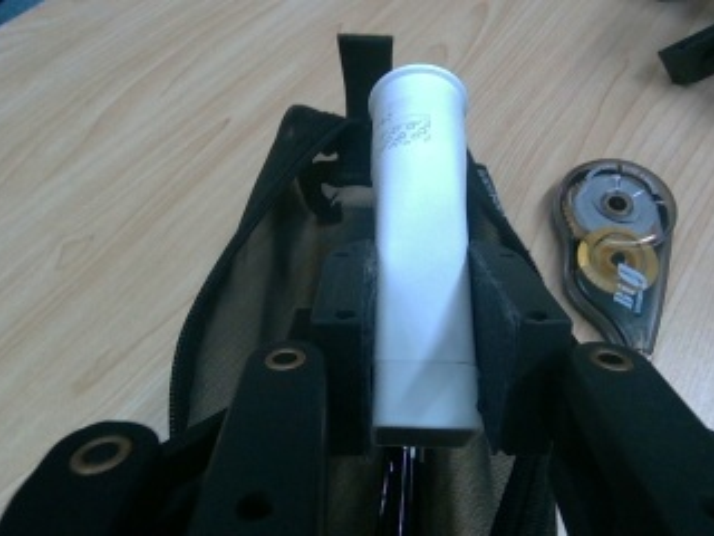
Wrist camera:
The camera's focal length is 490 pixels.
Q: If you rotated the image a half turn, which side of the white cylindrical tube @ 416,235 would the dispenser @ 619,249 be on, left or right?
A: left
Q: With x increasing toward the image's left edge, which of the white cylindrical tube @ 416,235 or the dispenser @ 619,249 has the smaller x?
A: the dispenser
